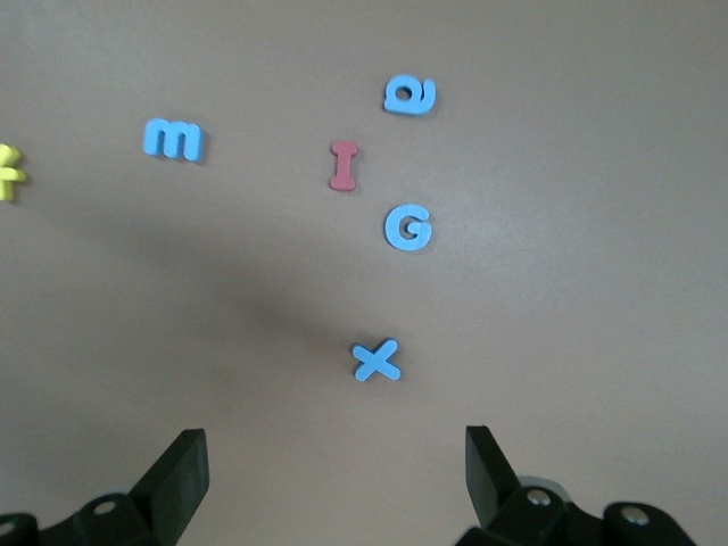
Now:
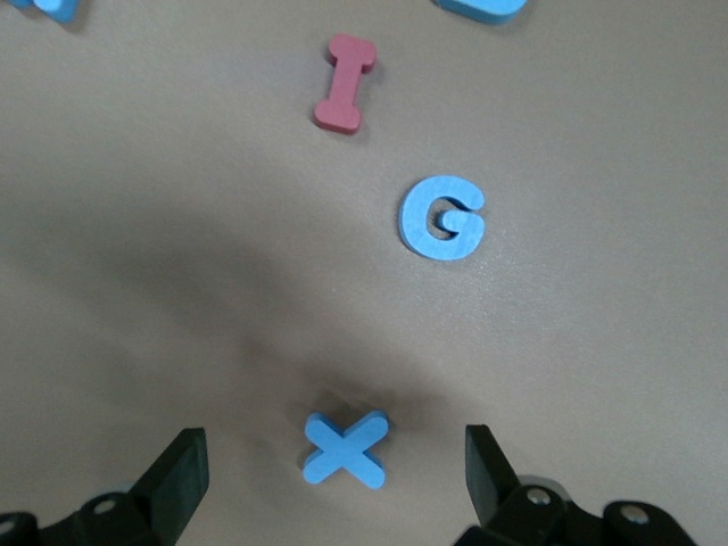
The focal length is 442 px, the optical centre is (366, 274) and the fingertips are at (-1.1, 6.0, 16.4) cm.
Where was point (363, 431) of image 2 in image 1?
[384, 349]
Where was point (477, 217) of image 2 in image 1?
[426, 224]
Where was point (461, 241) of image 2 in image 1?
[420, 238]
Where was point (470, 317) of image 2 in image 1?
[434, 280]
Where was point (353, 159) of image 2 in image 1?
[354, 204]
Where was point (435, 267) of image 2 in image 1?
[409, 255]
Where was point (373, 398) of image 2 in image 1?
[386, 330]
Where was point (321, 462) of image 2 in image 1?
[364, 369]
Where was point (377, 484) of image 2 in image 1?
[396, 377]
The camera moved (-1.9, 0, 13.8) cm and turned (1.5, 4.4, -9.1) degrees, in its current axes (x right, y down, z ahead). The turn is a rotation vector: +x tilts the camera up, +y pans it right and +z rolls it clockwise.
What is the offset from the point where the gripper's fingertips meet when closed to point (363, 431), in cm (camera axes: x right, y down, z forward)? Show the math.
Match in image 1: (384, 349)
Lens distortion: small
Without the rotation = (384, 349) rotated by (-1.5, -4.4, 9.1) degrees = (337, 360)
Disparity in y = 360 − 431 = -71 px
Pixels from centre = 360 − 274 = 86 px
Depth = (focal length × move down − pixels from centre × move ahead) / disparity = (442 × 0 − 86 × 13.8) / (-71) = (0 − 1186.8) / (-71) = -1186.8 / (-71) = 16.7 cm
Right of the camera = (x − centre x) × depth / focal length = (363 − 366) × 16.7 / 442 = -0.1 cm
Down from the camera = (y − centre y) × depth / focal length = (431 − 274) × 16.7 / 442 = 5.9 cm
Offset = (right, down, depth) − fingertips = (-0.1, 5.9, 16.7) − (-1.1, 6.0, 16.4) = (1.0, -0.1, 0.3) cm
Would closing now pinch that exact spot? yes
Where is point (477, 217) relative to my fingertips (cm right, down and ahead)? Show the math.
Match in image 1: (426, 224)
Lens distortion: small
Without the rotation = (426, 224) rotated by (-1.5, -4.4, 9.1) degrees = (398, 243)
Disparity in x = 398 − 477 = -79 px
Pixels from centre = 398 − 366 = 32 px
Depth = (focal length × move right − pixels from centre × move ahead) / disparity = (442 × (-1.9) − 32 × 13.8) / (-79) = (-839.8 − 441.6) / (-79) = -1281.4 / (-79) = 16.2 cm
Right of the camera = (x − centre x) × depth / focal length = (477 − 366) × 16.2 / 442 = 4.1 cm
Down from the camera = (y − centre y) × depth / focal length = (217 − 274) × 16.2 / 442 = -2.1 cm
Offset = (right, down, depth) − fingertips = (4.1, -2.1, 16.2) − (-1.1, 6.0, 16.4) = (5.2, -8.1, -0.2) cm
Would closing now pinch that exact spot? no
